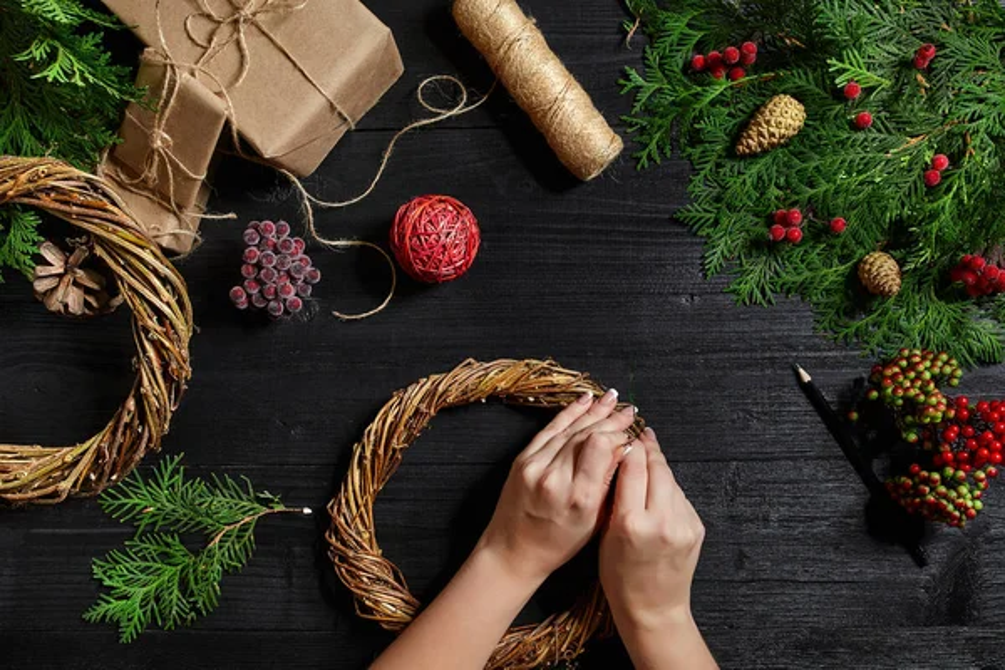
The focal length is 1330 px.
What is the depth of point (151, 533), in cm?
103.7
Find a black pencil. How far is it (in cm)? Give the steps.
Location: (853, 454)
Endpoints: (794, 364), (925, 563)
Apparent size = √((925 − 794)² + (563 − 364)²) = 238 px
True size ≈ 18.4 cm
Depth = focal length × true size / apparent size = 1330 × 18.4 / 238 = 102.8 cm
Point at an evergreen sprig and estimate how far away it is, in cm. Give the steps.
Location: (164, 551)
Endpoints: (96, 622), (243, 478)
Apparent size = √((243 − 96)² + (622 − 478)²) = 206 px
True size ≈ 16.0 cm
Depth = focal length × true size / apparent size = 1330 × 16.0 / 206 = 103.3 cm
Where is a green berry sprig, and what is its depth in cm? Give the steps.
Location: (915, 389)
Endpoints: (896, 414), (943, 352)
Apparent size = √((943 − 896)² + (414 − 352)²) = 78 px
True size ≈ 5.6 cm
Depth = focal length × true size / apparent size = 1330 × 5.6 / 78 = 95.5 cm
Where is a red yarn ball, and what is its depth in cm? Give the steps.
Location: (434, 238)
Endpoints: (392, 225), (476, 252)
Apparent size = √((476 − 392)² + (252 − 225)²) = 88 px
True size ≈ 6.5 cm
Depth = focal length × true size / apparent size = 1330 × 6.5 / 88 = 98.2 cm
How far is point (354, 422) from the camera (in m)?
1.040
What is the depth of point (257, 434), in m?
1.044
